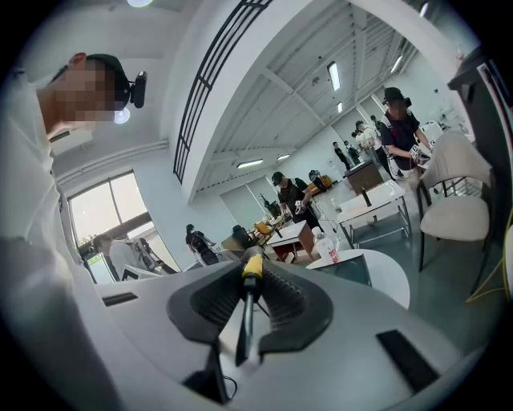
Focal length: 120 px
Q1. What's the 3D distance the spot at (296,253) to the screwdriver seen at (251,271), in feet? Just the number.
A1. 6.4

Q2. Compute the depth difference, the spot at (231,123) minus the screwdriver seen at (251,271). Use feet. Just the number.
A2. 6.6

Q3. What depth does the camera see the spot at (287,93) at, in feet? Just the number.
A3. 6.3

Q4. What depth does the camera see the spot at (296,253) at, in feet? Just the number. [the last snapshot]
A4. 5.8

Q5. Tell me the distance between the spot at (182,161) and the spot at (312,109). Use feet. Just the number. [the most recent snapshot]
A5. 13.3

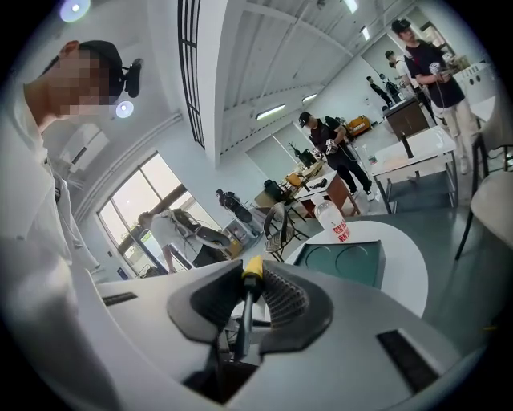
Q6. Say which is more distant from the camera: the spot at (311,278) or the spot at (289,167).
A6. spot at (289,167)

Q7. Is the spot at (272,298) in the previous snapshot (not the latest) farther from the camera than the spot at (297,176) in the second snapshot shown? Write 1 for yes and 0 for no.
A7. 0

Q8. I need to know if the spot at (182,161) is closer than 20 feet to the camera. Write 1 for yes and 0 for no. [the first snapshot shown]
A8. 1

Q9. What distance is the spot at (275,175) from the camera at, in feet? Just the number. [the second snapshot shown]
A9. 14.6

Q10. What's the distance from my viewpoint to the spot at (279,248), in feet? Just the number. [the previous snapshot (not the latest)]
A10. 6.2

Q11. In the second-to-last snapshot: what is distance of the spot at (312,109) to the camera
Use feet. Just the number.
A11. 9.1

